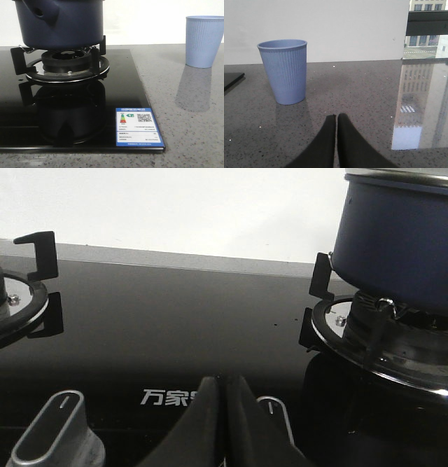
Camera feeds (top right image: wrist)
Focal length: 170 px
Q: The light blue ribbed cup at x=284, y=71 is to the right of the end effector, true?
A: no
Q: how far ahead of the gripper tips is the light blue ribbed cup at x=284, y=71 along its axis
A: 171 millimeters.
